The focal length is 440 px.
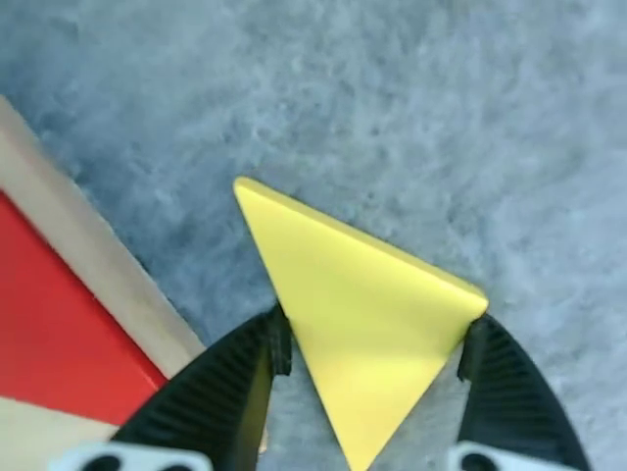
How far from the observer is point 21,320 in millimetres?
112

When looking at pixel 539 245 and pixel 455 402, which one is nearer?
pixel 539 245

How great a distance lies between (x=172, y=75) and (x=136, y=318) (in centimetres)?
6.0

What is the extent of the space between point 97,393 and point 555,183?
0.13 m

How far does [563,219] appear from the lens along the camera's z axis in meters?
0.11

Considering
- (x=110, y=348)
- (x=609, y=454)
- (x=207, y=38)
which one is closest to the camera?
(x=207, y=38)

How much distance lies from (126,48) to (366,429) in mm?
115

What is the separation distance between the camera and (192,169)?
105 mm

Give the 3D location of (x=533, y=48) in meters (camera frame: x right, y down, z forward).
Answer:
(0.044, -0.039, 0.093)

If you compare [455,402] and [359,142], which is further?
[455,402]

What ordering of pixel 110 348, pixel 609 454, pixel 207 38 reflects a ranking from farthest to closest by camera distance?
pixel 609 454 > pixel 110 348 > pixel 207 38

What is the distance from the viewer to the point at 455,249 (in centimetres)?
11.1

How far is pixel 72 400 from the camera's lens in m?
0.12

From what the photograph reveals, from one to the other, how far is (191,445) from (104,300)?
5.1cm

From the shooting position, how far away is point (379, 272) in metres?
0.11

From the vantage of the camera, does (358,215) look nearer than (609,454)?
Yes

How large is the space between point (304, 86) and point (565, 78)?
0.06 metres

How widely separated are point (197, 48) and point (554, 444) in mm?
103

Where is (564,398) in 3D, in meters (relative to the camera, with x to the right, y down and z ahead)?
(0.069, 0.047, 0.129)

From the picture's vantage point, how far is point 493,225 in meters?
0.11

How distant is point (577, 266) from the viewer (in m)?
0.11

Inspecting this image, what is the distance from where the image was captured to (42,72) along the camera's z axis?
0.10 meters

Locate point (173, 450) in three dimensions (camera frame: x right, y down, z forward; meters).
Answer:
(-0.025, 0.036, 0.074)
